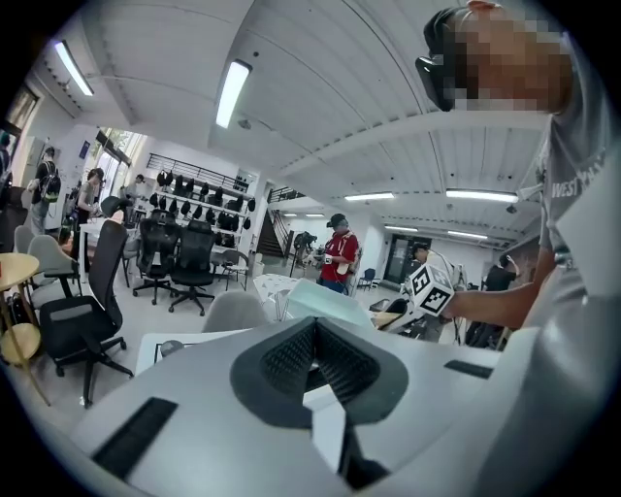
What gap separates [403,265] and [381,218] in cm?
181.7

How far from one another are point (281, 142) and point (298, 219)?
3444 millimetres

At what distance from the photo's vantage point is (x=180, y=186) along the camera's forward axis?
1.96 m

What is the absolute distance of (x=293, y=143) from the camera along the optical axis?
7.695ft

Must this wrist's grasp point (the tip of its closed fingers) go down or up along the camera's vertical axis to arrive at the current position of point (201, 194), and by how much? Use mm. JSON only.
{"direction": "up", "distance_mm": 1028}

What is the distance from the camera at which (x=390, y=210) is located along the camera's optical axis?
14.219ft

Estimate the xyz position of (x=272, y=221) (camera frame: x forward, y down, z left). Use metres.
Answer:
(5.748, -1.037, 1.633)

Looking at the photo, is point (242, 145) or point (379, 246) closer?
point (242, 145)

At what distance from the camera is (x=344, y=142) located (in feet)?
6.46

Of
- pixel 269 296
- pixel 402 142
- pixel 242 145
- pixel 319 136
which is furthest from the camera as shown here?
pixel 242 145

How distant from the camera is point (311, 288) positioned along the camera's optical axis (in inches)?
17.55

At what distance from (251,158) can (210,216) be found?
5.932 ft

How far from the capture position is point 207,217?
7.624ft

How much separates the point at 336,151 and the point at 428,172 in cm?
171.6

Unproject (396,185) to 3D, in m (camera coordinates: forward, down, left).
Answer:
(2.922, -1.399, -1.896)

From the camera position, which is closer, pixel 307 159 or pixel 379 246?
pixel 307 159

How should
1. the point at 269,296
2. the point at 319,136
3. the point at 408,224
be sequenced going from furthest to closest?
the point at 408,224, the point at 319,136, the point at 269,296

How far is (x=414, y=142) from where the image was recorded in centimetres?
157.1

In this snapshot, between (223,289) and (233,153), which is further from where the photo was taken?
(233,153)

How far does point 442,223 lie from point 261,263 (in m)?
5.59

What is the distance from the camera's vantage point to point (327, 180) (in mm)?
3584

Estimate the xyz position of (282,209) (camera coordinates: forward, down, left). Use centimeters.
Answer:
(555.7, -149.7, 116.3)

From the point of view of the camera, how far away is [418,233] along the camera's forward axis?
14.944ft

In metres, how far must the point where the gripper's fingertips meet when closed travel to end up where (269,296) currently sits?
1.40

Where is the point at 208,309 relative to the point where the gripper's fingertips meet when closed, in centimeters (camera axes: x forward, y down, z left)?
(155.1, 78.7, 142.8)

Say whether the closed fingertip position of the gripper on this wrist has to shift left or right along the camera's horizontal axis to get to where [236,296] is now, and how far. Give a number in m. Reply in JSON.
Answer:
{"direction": "left", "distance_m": 0.450}

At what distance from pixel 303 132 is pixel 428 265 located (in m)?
2.63
